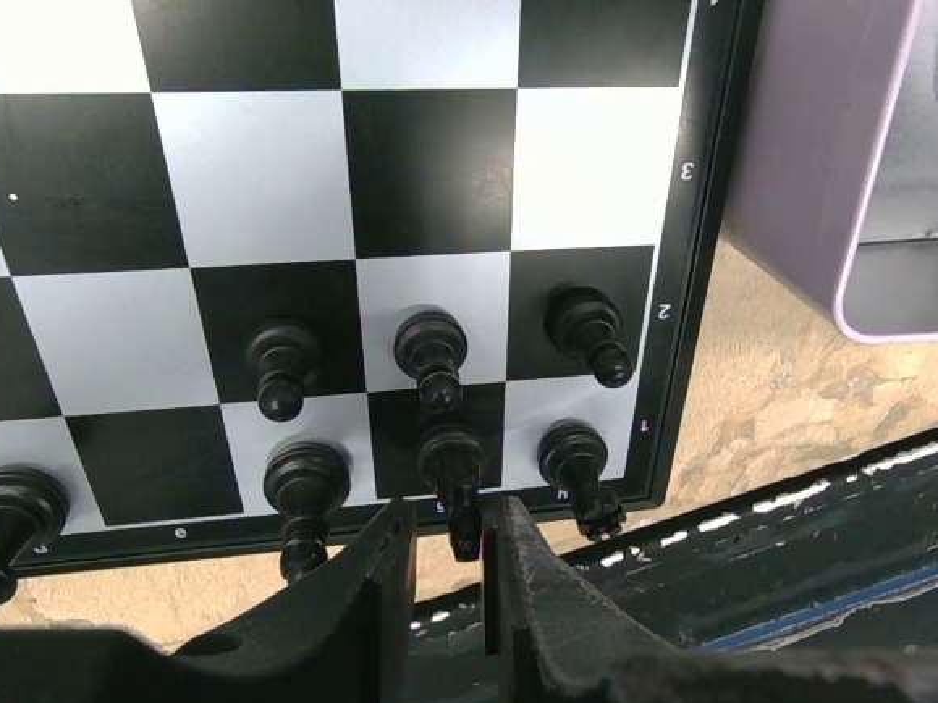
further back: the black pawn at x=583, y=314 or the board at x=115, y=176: black pawn
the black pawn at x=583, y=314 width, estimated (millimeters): 15
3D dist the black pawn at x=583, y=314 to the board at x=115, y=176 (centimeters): 9.3
